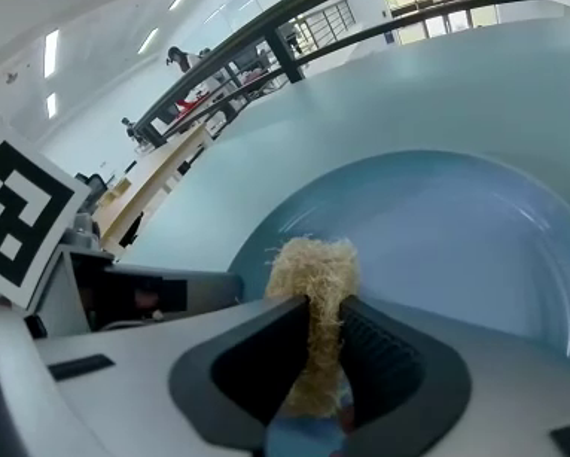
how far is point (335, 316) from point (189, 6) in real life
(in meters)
around 6.646 meters
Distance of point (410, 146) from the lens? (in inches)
around 8.0 inches
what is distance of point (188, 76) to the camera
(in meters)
around 1.018 meters
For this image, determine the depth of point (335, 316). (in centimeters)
around 10.6 centimeters
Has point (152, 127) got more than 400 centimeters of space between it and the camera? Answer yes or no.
no
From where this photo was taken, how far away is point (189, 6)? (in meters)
around 3.597 meters
